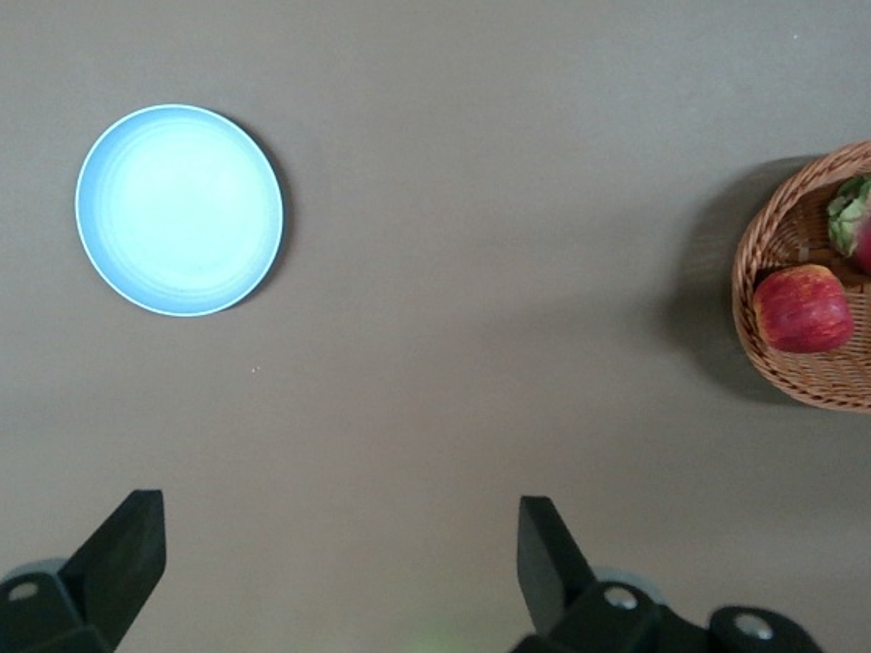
Can you tell me if the blue plate at (177, 194) is right or left of the apple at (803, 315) in this shot?

Left

Is the width of the blue plate at (177, 194) over 300 millimetres?

No

To get the apple to the blue plate at (177, 194), which way does it have to go in the frame: down or up?

Up

